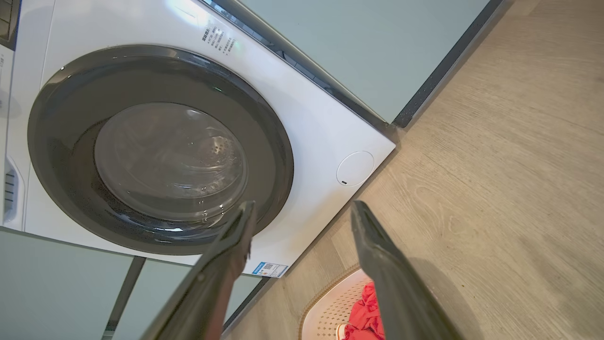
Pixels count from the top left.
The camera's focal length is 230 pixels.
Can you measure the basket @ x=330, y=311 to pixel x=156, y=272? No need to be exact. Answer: 20 inches
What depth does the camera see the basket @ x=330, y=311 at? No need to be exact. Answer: 21 inches
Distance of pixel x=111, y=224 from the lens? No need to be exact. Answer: 20 inches
